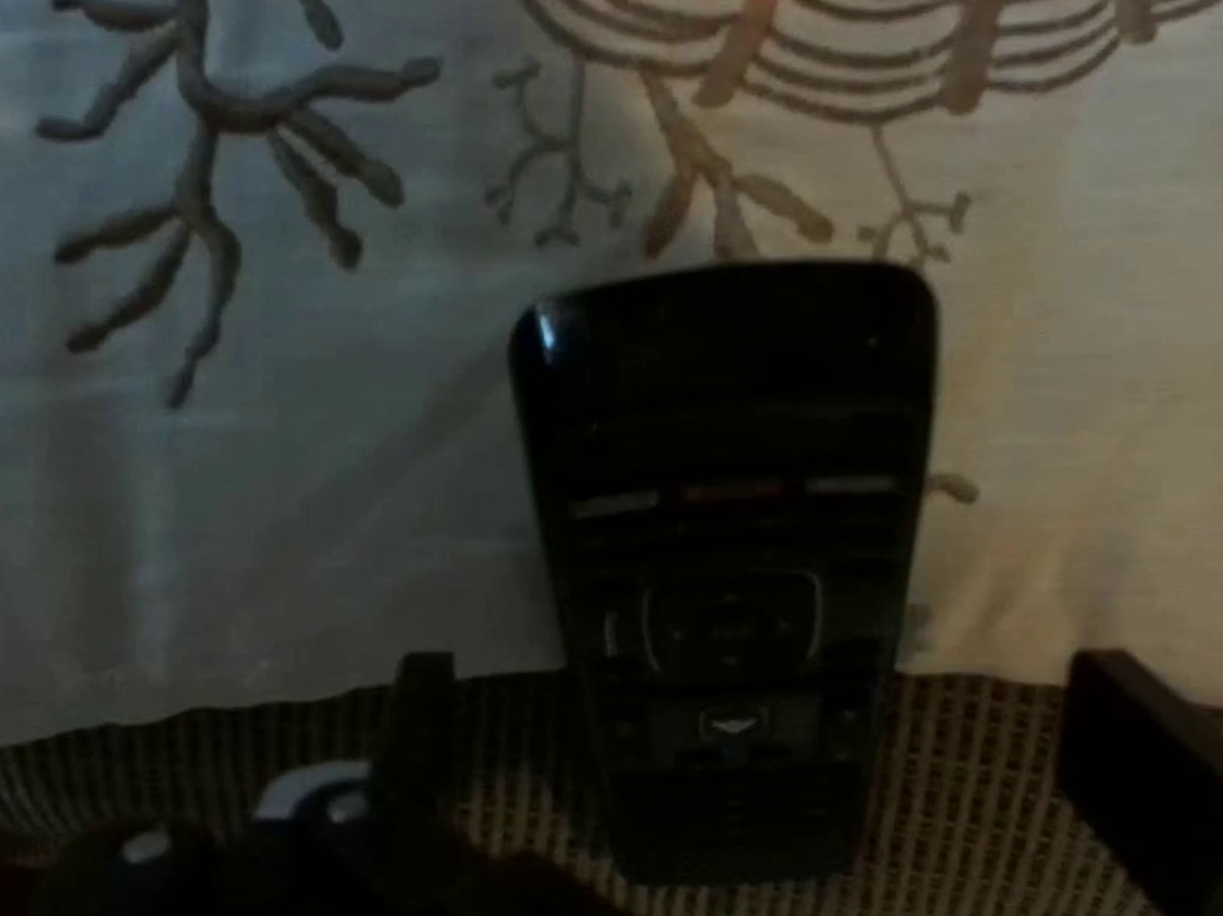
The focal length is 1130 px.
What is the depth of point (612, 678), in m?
0.179
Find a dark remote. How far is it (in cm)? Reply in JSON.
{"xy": [726, 387], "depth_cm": 13.5}
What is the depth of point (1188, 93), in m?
0.167
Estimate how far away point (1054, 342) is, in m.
0.170
